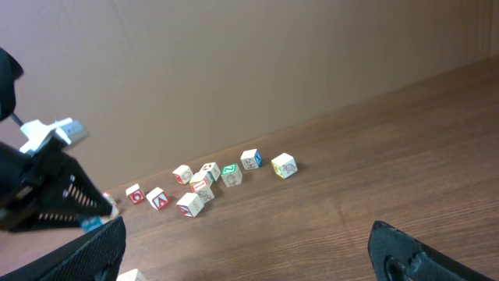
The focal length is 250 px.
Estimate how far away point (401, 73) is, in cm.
58.4
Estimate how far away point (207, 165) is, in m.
0.542
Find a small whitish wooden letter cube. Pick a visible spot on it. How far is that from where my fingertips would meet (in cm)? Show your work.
Where the fingertips would meet: at (246, 232), depth: about 9.5 cm
Small whitish wooden letter cube: at (189, 204), depth: about 43.8 cm
Forward = object depth - fingertip depth = 43.8 - 9.5 = 34.3 cm
Right of the fingertips: about -9.9 cm
Down from the fingertips: about 7.7 cm
Total distance = sqrt(forward^2 + right^2 + down^2) = sqrt(34.3^2 + (-9.9)^2 + 7.7^2) = 36.5 cm
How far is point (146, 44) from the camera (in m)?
0.549
